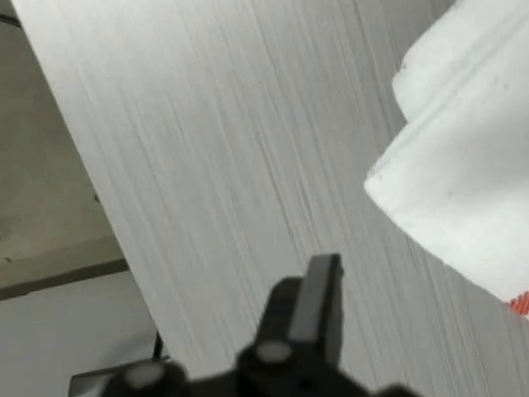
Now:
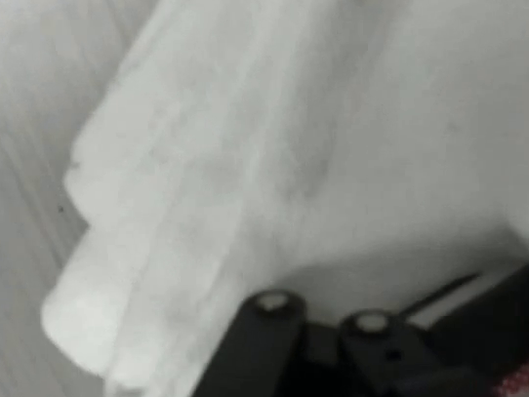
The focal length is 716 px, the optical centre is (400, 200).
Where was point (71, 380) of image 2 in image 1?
[387, 240]
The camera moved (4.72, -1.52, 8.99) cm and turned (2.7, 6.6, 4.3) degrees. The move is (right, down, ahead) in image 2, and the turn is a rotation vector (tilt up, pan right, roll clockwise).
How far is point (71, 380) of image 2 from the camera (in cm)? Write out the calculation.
Match in image 1: (387, 240)
Lens distortion: small
Without the rotation = (387, 240) rotated by (-2.7, -6.6, -4.3) degrees = (308, 278)
Parallax in x = 308 - 71 = 237 px
Pixels from centre = 308 - 400 = -92 px
Depth = (focal length × move right - pixels from centre × move ahead) / parallax = (716 × 4.72 - (-92) × 8.99) / 237 = (3379.52 - (-827.08)) / 237 = 4206.6 / 237 = 17.7 cm
